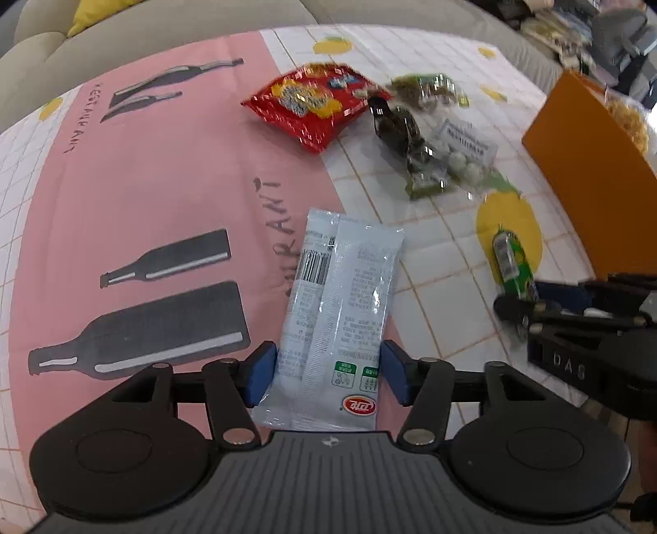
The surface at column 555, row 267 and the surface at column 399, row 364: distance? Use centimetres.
Close to 20 centimetres.

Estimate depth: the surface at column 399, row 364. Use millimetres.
That's 118 millimetres.

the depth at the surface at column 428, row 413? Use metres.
The camera is 0.07 metres from the surface at column 428, row 413.

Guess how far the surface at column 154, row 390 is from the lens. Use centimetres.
Its depth is about 7 centimetres.

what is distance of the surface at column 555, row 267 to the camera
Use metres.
0.22 metres from the camera.

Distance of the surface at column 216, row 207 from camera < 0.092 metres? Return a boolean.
False

